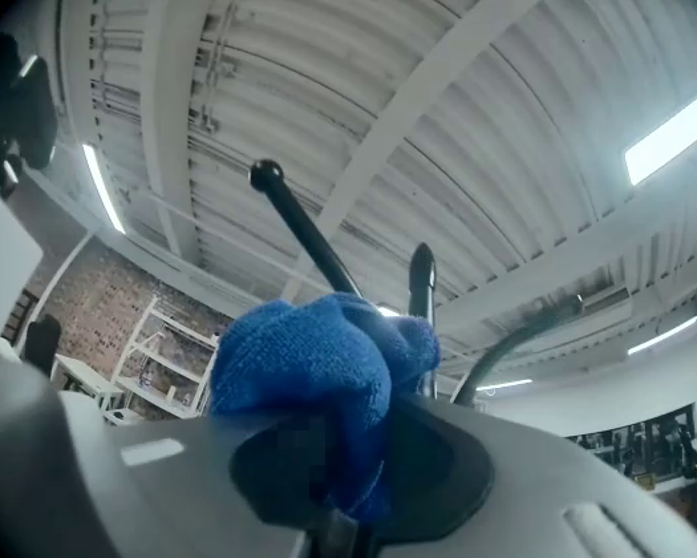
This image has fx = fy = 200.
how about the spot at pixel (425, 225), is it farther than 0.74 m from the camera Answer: Yes
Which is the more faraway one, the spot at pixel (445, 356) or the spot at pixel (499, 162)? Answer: The spot at pixel (445, 356)
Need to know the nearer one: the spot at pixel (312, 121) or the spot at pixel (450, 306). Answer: The spot at pixel (312, 121)
